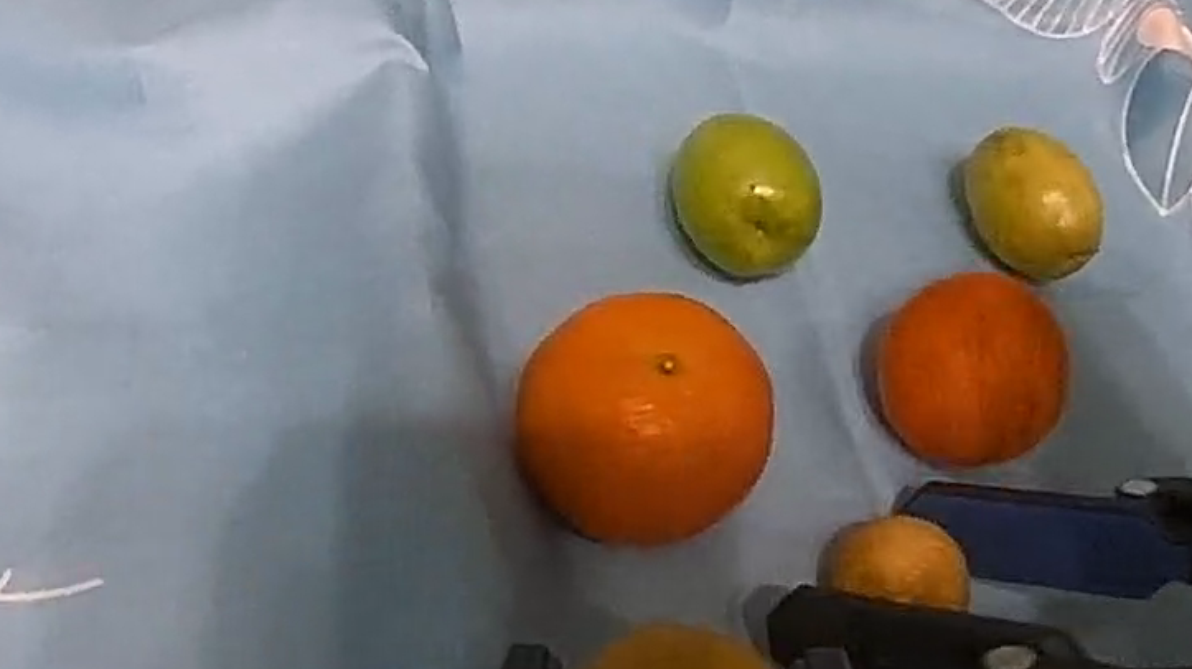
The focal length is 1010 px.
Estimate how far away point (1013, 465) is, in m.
0.225
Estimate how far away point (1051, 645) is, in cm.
13.4
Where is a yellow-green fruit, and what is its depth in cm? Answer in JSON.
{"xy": [1031, 203], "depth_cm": 24.9}
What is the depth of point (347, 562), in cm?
16.6
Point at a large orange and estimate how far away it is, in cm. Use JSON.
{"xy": [645, 416], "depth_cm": 16.3}
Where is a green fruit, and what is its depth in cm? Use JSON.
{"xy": [747, 191], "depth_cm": 21.7}
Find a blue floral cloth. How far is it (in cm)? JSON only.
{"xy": [106, 88], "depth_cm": 19.4}
